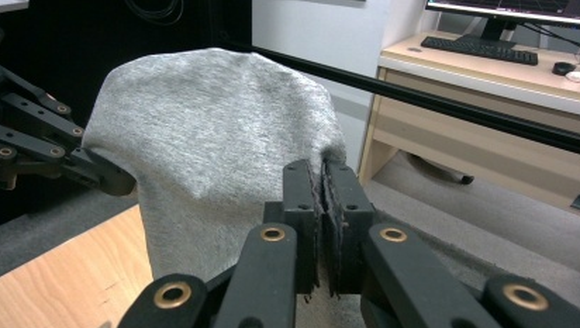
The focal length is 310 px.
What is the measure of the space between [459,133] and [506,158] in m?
0.185

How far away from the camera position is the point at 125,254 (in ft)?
1.771

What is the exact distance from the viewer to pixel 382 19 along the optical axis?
1.168 metres

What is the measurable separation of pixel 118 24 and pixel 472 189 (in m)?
1.869

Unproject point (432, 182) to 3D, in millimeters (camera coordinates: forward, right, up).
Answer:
(1713, 801, -103)

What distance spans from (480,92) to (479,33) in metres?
0.650

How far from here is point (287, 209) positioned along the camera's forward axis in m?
0.079

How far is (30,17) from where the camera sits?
99.5cm

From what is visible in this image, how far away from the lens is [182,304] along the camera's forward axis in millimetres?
52

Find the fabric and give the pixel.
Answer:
(210, 145)

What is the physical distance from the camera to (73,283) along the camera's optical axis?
488 millimetres

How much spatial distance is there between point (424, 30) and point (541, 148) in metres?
0.798

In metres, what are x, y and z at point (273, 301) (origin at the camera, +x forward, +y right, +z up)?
(0.051, -0.003, -0.023)

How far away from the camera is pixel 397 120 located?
1.357 meters

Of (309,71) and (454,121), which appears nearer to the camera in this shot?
(309,71)

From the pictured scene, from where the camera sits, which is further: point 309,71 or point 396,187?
point 396,187

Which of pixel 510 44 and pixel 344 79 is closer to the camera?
pixel 344 79

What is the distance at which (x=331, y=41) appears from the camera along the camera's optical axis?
133.9 centimetres
